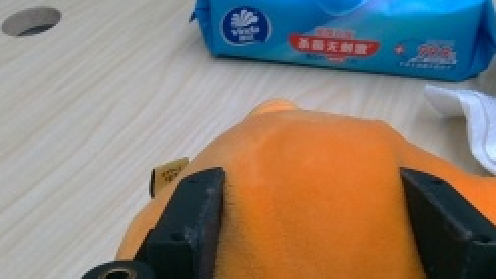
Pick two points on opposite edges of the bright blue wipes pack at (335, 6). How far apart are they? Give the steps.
Actual span ≈ 19.4 cm
Opposite edges: (195, 6), (492, 6)
Apparent span = 492 − 195 = 297 px
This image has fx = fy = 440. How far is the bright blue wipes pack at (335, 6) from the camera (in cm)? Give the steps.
Distance = focal length × actual span / apparent span = 440 × 19.4 / 297 = 28.7 cm
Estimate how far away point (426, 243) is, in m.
0.084
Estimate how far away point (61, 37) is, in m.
0.356
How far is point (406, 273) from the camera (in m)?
0.084
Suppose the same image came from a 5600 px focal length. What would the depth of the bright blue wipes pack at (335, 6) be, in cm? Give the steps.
Distance = focal length × actual span / apparent span = 5600 × 19.4 / 297 = 365.8 cm
